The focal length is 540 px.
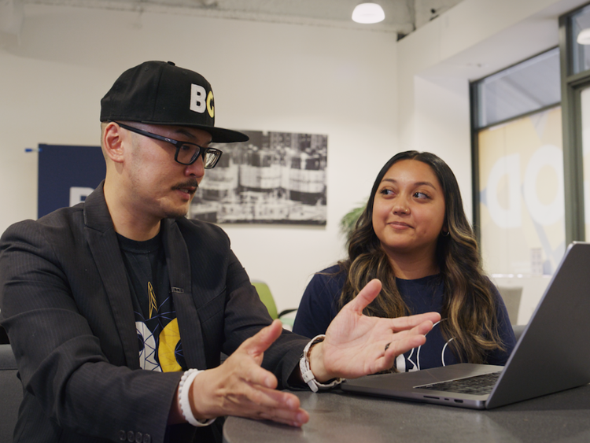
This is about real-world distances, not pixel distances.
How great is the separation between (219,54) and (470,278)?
176 inches

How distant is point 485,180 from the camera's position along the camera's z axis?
5.84m

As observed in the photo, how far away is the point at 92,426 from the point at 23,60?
518 centimetres

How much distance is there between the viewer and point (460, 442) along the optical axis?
2.28 ft

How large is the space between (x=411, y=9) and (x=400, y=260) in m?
4.91

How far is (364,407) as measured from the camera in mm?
895

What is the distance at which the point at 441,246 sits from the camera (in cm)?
201

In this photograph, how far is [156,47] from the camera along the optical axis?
18.0ft

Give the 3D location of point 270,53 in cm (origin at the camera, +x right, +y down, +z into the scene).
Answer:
(-27, -179, 577)

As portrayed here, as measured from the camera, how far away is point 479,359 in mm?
1612

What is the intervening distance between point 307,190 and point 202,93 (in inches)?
169

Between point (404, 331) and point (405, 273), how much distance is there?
34.7 inches

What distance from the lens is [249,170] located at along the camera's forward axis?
5.63 m

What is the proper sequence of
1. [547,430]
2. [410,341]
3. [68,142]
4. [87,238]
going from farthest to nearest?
[68,142] → [87,238] → [410,341] → [547,430]

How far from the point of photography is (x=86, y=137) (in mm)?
5301

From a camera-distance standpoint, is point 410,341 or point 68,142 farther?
point 68,142

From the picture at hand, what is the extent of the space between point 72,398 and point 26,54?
5.16 metres

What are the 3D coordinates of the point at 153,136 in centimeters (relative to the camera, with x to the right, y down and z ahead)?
(-37, -22, 141)

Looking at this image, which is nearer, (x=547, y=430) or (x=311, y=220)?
(x=547, y=430)

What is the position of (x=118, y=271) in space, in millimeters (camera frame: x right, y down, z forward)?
(-427, 120, 1306)

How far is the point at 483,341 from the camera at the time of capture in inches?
64.1

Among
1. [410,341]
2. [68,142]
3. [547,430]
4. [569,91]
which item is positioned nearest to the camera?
[547,430]
